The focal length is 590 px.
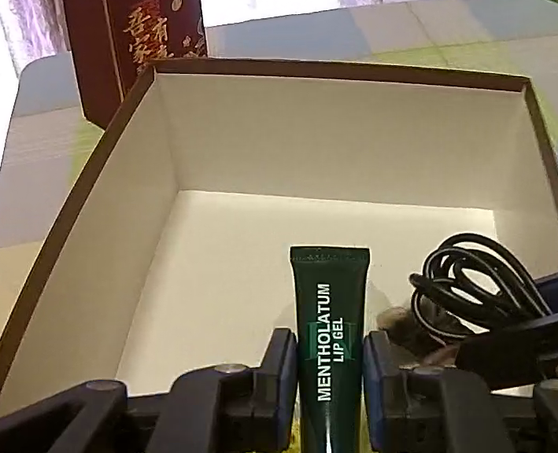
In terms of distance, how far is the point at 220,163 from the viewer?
425mm

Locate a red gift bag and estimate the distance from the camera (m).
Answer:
[144,12], 0.424 m

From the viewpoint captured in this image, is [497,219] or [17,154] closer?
[497,219]

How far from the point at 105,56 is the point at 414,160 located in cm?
25.1

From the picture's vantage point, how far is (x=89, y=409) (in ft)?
0.293

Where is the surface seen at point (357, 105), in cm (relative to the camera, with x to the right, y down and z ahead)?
(5.0, -7.8, 37.1)

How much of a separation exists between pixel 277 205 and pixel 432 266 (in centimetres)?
26.4

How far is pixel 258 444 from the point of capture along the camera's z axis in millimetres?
105

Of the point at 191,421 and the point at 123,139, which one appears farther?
the point at 123,139

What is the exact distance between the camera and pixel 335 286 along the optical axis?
6.62 inches

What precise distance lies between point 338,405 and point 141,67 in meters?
0.374

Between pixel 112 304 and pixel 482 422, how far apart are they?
0.929 ft

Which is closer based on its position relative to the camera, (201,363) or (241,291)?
(201,363)

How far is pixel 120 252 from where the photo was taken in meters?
0.345

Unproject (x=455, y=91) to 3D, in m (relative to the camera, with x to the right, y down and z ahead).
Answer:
(0.110, -0.085, 0.351)

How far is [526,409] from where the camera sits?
0.301 ft

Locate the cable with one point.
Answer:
[463,287]

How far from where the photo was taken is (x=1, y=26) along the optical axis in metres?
1.321

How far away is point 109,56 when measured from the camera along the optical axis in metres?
0.433
